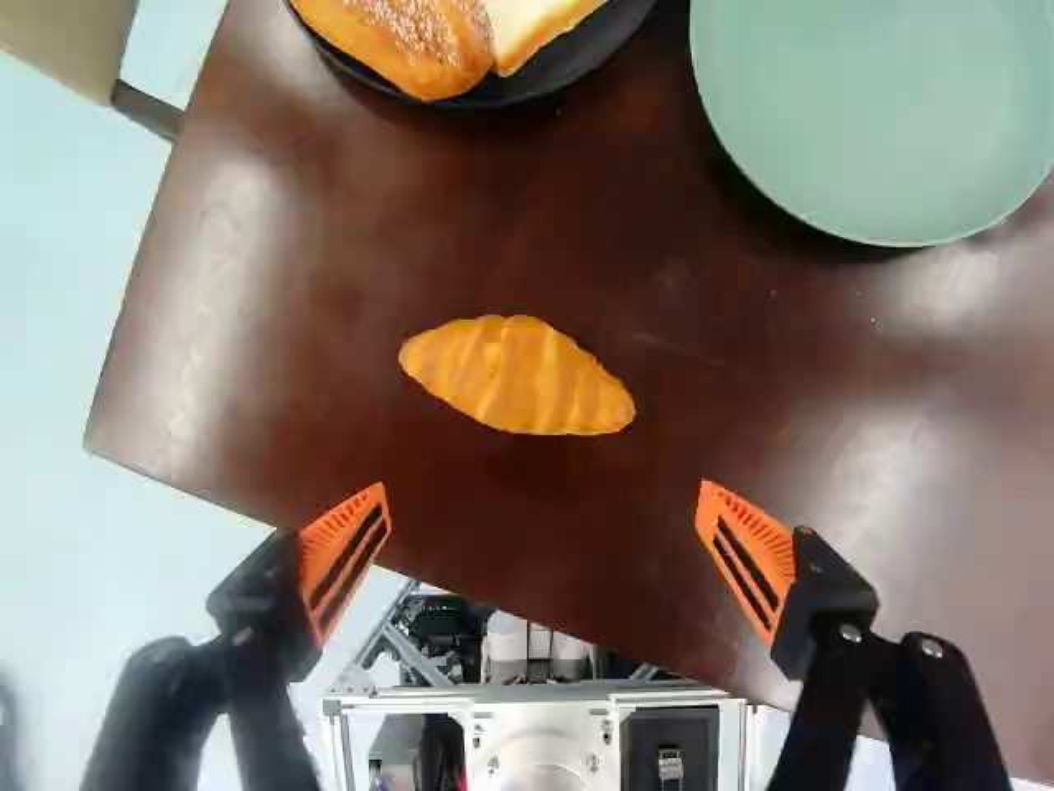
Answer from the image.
[request] width of the unmoved croissant?
[reply] Roughly 6.5 cm.
[request] What's the distance to the green plate located at (891, 122) from the camera position?
[reply] Roughly 24.8 cm.
[request] what length is the unmoved croissant
[reply] Roughly 12.8 cm.
